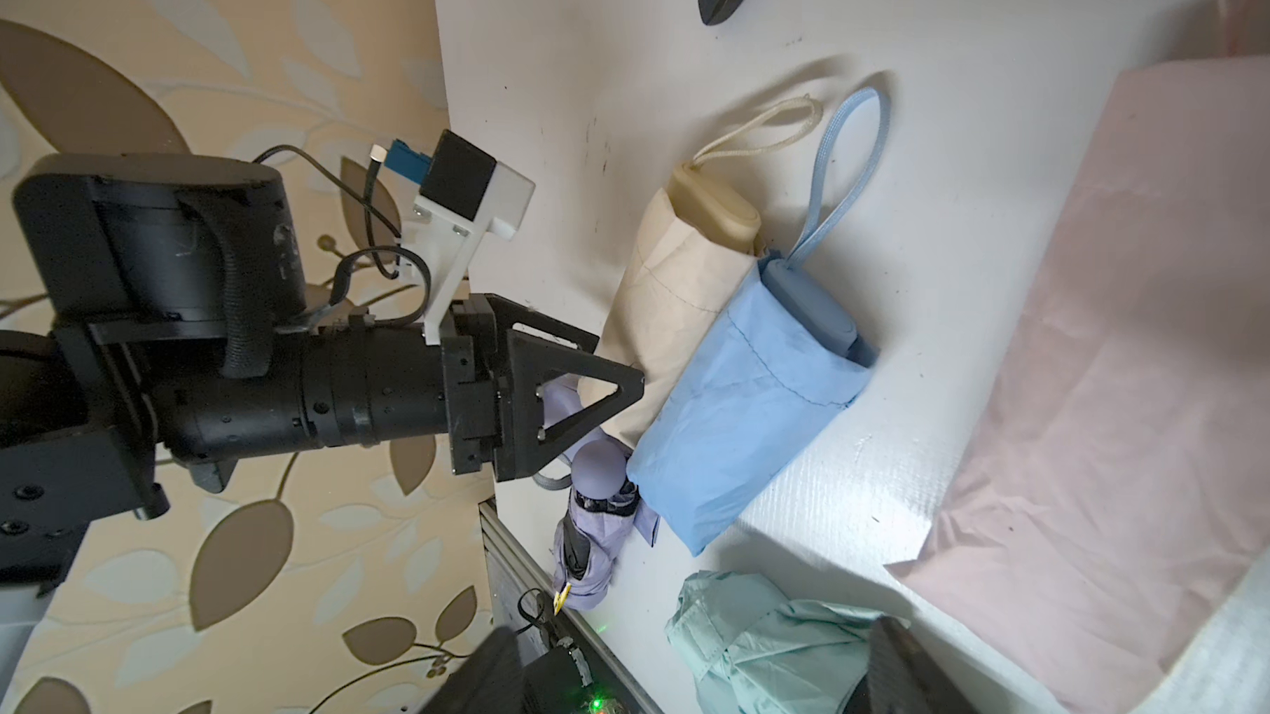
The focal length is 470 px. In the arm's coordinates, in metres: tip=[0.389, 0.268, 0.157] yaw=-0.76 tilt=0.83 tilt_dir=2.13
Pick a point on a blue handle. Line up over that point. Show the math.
Blue handle: at (809, 312)
Where the gripper would land: (948, 449)
Offset right in the image ≈ -0.054 m
Offset up in the image ≈ 0.049 m
Image right, in the arm's axes = (cos(yaw), sin(yaw)) = (cos(-0.76), sin(-0.76)) = (0.725, -0.689)
Image up, in the arm's axes = (-sin(yaw), cos(yaw)) = (0.689, 0.725)
Move = offset right × image right + offset up × image up = -0.054 × (0.725, -0.689) + 0.049 × (0.689, 0.725) = (-0.005, 0.073) m
Goal = tip + move = (0.389, 0.268) + (-0.005, 0.073) = (0.384, 0.341) m
Distance to move = √((-0.005)² + 0.073²) = 0.073 m
Lined up before moving (within 0.02 m)? 0.073 ≥ 0.02, so no
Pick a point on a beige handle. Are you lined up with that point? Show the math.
Beige handle: at (716, 208)
Where the gripper would land: (948, 449)
Offset right in the image ≈ -0.108 m
Offset up in the image ≈ 0.090 m
Image right, in the arm's axes = (cos(yaw), sin(yaw)) = (cos(-0.76), sin(-0.76)) = (0.725, -0.689)
Image up, in the arm's axes = (-sin(yaw), cos(yaw)) = (0.689, 0.725)
Move = offset right × image right + offset up × image up = -0.108 × (0.725, -0.689) + 0.090 × (0.689, 0.725) = (-0.016, 0.140) m
Goal = tip + move = (0.389, 0.268) + (-0.016, 0.140) = (0.373, 0.408) m
Distance to move = √((-0.016)² + 0.140²) = 0.141 m
Lined up (within 0.02 m)? 0.141 ≥ 0.02, so no
